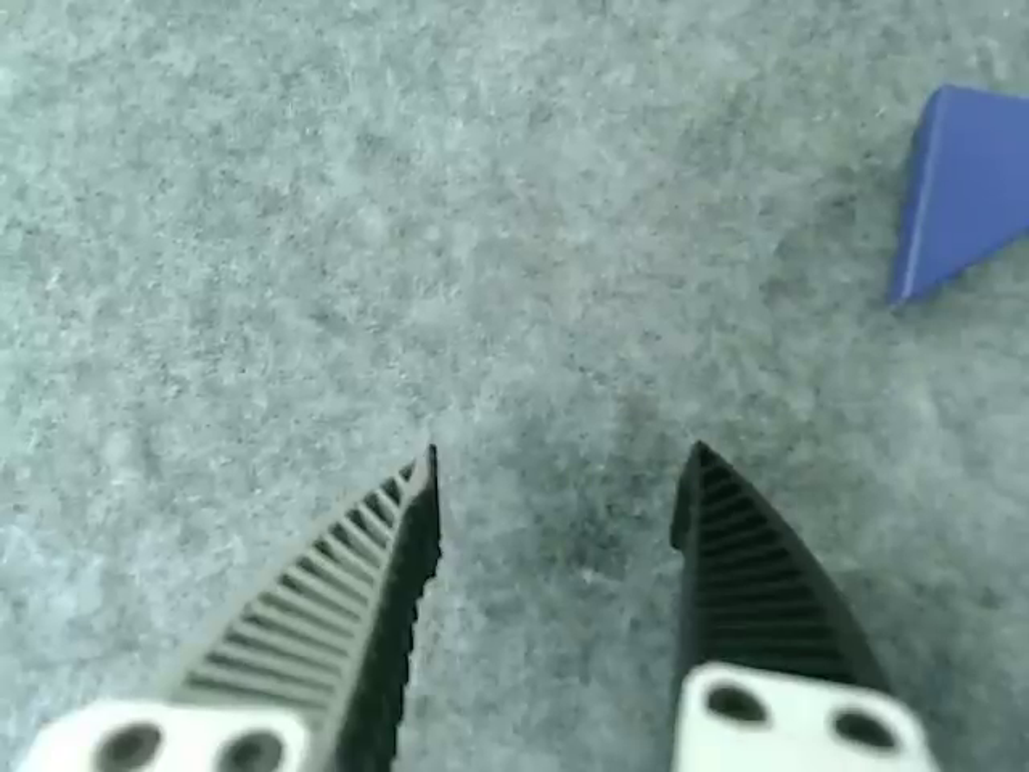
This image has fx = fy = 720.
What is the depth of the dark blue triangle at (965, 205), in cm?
15.6
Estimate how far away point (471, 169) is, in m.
0.17
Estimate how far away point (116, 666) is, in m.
0.15
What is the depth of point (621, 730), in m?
0.14
